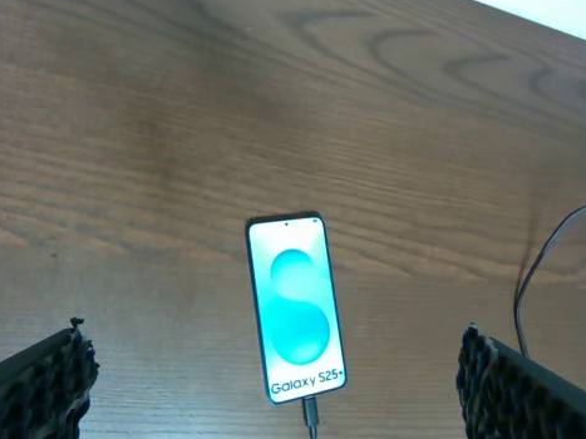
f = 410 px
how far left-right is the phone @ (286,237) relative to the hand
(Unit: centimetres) 0.5 cm to the right.
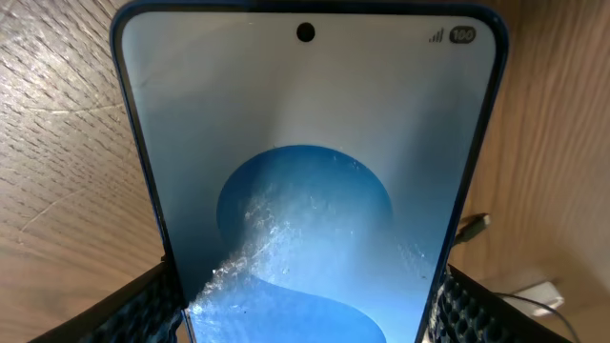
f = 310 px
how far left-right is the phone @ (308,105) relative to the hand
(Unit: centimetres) 0.1 cm to the right.
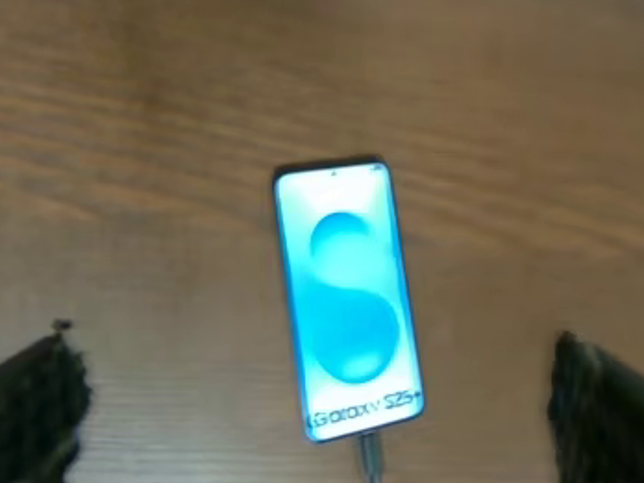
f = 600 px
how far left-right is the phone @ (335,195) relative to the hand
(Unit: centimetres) 0.9 cm to the right.
